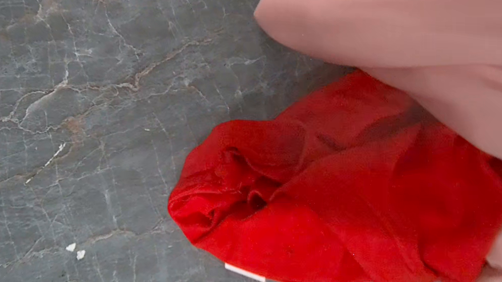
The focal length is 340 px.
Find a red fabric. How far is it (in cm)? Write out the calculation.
Pixel: (340, 193)
Opposite edges: (213, 129), (484, 258)
Size in the image = √((484 − 213)² + (258 − 129)²) = 300 px
Real size ≈ 14.9 cm
Distance = focal length × real size / size in the image = 340 × 14.9 / 300 = 16.9 cm
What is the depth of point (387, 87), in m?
0.197
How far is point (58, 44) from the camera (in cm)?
23.1
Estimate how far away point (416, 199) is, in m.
0.167
